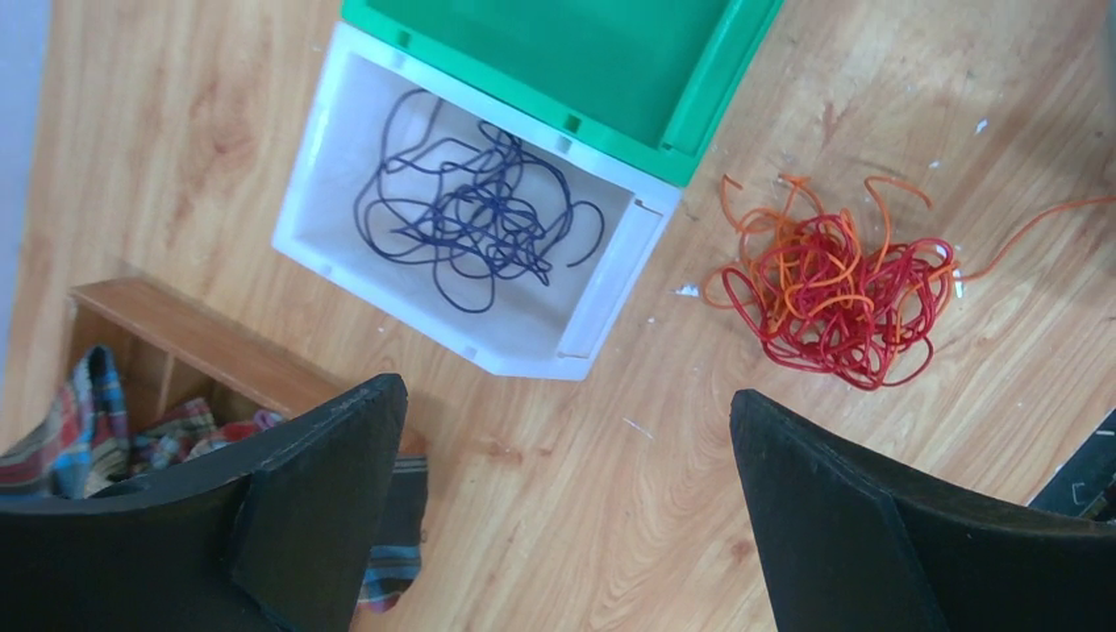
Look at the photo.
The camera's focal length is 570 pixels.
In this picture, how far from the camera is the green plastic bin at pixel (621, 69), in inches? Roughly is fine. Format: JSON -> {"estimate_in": 12}
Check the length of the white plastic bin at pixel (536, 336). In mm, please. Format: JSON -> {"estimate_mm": 185}
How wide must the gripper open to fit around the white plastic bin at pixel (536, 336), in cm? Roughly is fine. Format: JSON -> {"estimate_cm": 12}
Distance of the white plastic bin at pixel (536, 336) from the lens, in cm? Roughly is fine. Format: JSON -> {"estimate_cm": 32}
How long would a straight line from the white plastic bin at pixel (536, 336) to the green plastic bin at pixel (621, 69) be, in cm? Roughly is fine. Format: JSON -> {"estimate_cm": 16}
